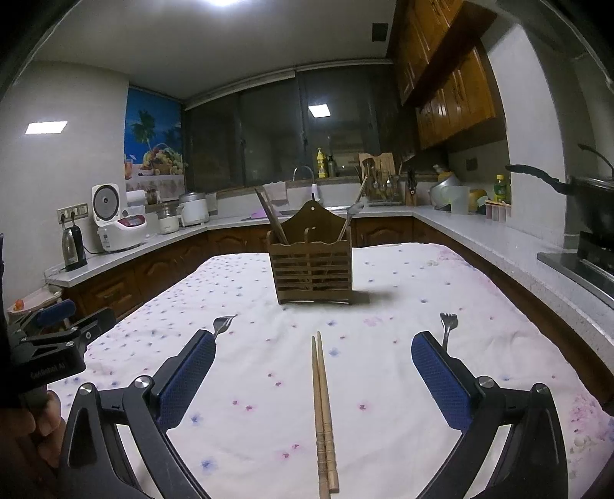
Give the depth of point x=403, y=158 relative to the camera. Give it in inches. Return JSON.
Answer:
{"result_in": 71.4}
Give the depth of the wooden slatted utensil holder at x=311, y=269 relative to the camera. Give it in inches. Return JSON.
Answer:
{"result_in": 16.4}
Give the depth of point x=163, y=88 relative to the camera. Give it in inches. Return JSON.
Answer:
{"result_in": 59.7}
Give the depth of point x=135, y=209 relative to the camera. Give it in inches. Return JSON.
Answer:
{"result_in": 56.3}
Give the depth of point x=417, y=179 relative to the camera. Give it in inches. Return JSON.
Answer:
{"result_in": 67.3}
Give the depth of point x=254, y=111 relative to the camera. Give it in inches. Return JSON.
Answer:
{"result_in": 77.5}
